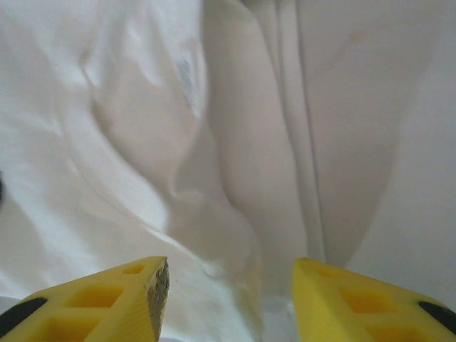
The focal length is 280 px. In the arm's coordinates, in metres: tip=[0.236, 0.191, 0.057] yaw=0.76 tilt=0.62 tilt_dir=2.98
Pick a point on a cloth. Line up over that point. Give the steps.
Cloth: pixel (242, 214)
Spot straight below the gripper: (263, 245)
Offset right in the picture: about -0.011 m
Offset up in the picture: about 0.013 m
Picture right, in the arm's axes = (cos(yaw), sin(yaw)) = (cos(0.76), sin(0.76)) = (0.725, 0.689)
Picture up, in the arm's axes = (-sin(yaw), cos(yaw)) = (-0.689, 0.725)
Move = offset right * picture right + offset up * picture up = -0.011 * (0.725, 0.689) + 0.013 * (-0.689, 0.725) = (-0.017, 0.002) m
Goal = tip + move = (0.236, 0.191) + (-0.017, 0.002) = (0.219, 0.193) m
Length of the move = sqrt((-0.017)^2 + 0.002^2) = 0.017 m
Already lined up (within 0.02 m)? 0.017 < 0.02, so yes
